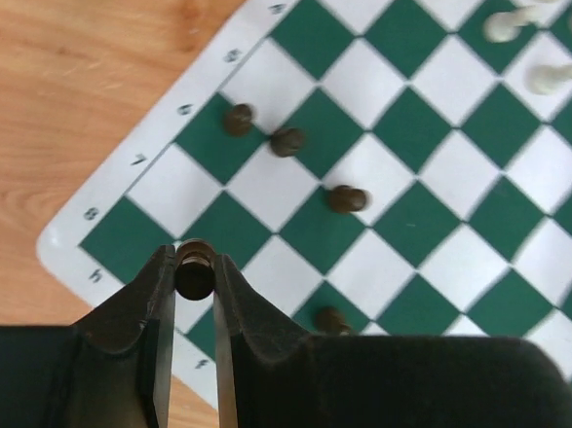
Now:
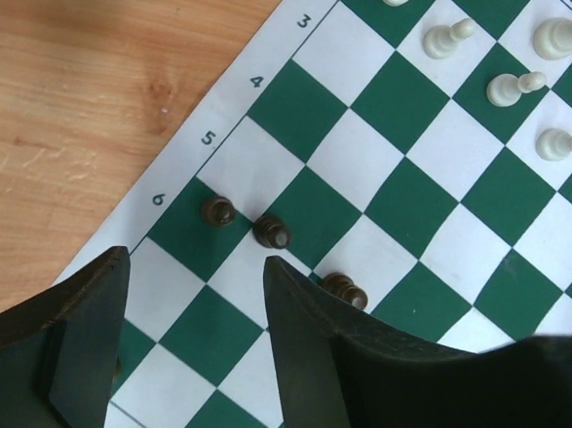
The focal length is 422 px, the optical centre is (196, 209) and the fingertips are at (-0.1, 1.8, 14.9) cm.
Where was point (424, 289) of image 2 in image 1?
[421, 204]
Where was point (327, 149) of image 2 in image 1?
[338, 72]
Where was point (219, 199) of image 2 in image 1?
[239, 112]
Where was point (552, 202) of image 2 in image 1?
[539, 133]
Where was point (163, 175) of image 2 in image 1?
[189, 88]
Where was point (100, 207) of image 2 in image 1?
[132, 114]
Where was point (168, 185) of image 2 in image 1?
[193, 97]
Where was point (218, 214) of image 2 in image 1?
[237, 126]
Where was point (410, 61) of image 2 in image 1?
out of view
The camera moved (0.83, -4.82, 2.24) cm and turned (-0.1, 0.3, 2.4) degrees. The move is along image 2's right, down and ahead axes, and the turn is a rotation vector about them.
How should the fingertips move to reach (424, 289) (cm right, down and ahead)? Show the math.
In image 1: (421, 204)
Lens distortion: small
Without the rotation = (421, 204) rotated by (0.1, -0.3, -2.4) degrees = (418, 194)
Shift in y = 194 - 289 = -95 px
Pixels from centre = 194 - 209 = -15 px
Depth = (focal length * move down - pixels from centre * move ahead) / shift = (422 * (-4.82) - (-15) * 2.24) / (-95) = (-2034.04 - (-33.6)) / (-95) = -2000.44 / (-95) = 21.1 cm
Right of the camera = (x - centre x) * depth / focal length = (424 - 196) * 21.1 / 422 = 11.4 cm
Down from the camera = (y - centre y) * depth / focal length = (289 - 209) * 21.1 / 422 = 4.0 cm
From the fingertips = (right, down, depth) - fingertips = (11.4, 4.0, 21.1) - (-0.1, 1.8, 14.9) = (11.5, 2.2, 6.2) cm
Would the fingertips close on that exact spot? no
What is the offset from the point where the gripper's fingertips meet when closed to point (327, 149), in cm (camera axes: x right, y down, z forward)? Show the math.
In image 1: (338, 72)
Lens distortion: small
Without the rotation = (338, 72) rotated by (0.1, -0.3, -2.4) degrees = (330, 66)
Shift in y = 66 - 149 = -83 px
Pixels from centre = 66 - 209 = -143 px
Depth = (focal length * move down - pixels from centre * move ahead) / shift = (422 * (-4.82) - (-143) * 2.24) / (-83) = (-2034.04 - (-320.32)) / (-83) = -1713.72 / (-83) = 20.6 cm
Right of the camera = (x - centre x) * depth / focal length = (327 - 196) * 20.6 / 422 = 6.4 cm
Down from the camera = (y - centre y) * depth / focal length = (149 - 209) * 20.6 / 422 = -2.9 cm
From the fingertips = (right, down, depth) - fingertips = (6.4, -2.9, 20.6) - (-0.1, 1.8, 14.9) = (6.5, -4.7, 5.7) cm
Would the fingertips close on that exact spot? no
